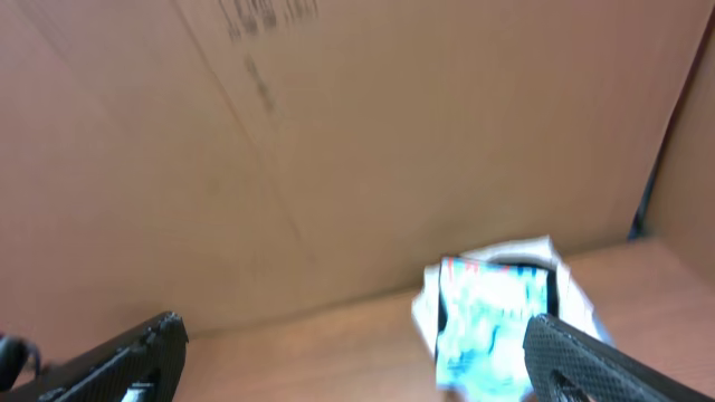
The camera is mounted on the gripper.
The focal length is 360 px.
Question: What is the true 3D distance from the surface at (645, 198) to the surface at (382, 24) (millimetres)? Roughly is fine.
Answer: 661

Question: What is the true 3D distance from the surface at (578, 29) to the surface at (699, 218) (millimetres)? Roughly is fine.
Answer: 415

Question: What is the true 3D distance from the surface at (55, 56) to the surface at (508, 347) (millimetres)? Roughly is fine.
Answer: 703

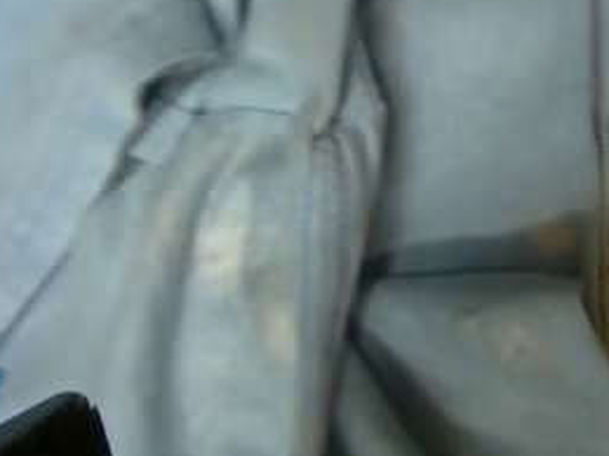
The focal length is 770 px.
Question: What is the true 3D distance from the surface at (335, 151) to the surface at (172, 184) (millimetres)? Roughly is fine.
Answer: 46

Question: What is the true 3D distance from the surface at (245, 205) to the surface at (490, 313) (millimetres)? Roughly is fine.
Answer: 68

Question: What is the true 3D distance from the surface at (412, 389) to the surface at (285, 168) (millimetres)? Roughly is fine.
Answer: 64

